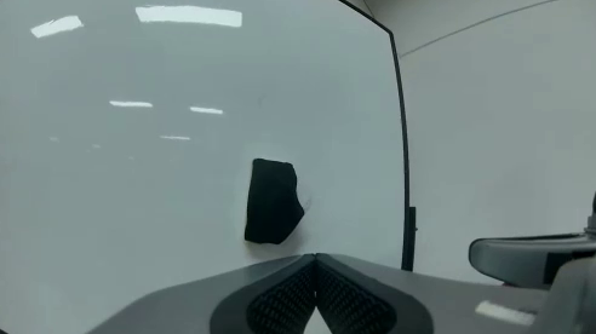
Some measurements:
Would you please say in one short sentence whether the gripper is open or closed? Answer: The gripper is closed.
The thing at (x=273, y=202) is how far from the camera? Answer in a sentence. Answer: The distance between the lens and the thing at (x=273, y=202) is 22.7 centimeters.
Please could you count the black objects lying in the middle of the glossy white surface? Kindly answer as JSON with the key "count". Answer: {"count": 1}
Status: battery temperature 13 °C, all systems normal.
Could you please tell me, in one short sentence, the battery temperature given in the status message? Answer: The battery temperature is 13 °C.
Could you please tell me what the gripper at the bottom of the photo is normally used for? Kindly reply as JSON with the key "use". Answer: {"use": "grasping and holding objects"}
